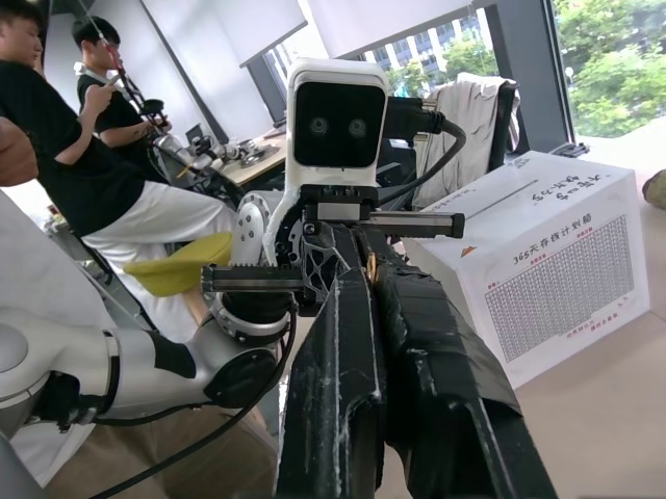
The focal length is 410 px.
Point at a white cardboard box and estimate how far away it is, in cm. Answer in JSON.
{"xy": [541, 270], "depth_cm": 31.8}
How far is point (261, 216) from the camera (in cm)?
29.3
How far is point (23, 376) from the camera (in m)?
0.24
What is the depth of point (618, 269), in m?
0.33
